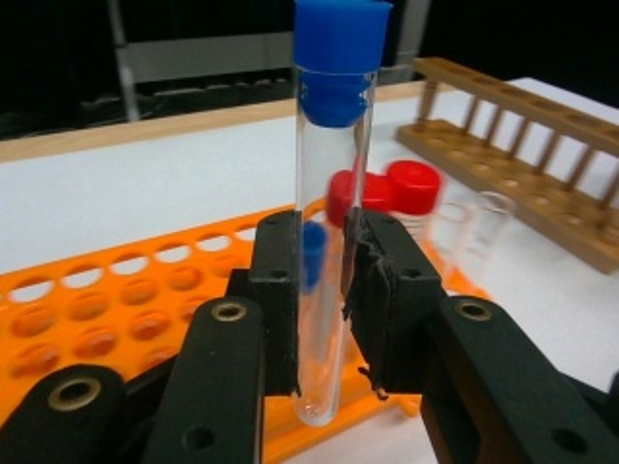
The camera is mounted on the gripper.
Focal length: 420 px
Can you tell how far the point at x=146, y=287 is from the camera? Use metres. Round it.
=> Depth: 0.20 metres.
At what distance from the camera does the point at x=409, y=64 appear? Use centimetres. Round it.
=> 287 centimetres or so.
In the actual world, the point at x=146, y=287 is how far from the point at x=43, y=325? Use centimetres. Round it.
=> Best guess: 5 centimetres.
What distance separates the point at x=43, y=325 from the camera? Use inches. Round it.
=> Somewhere near 7 inches.
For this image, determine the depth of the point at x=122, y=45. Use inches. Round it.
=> About 59 inches from the camera.
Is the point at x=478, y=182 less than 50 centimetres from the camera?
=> Yes
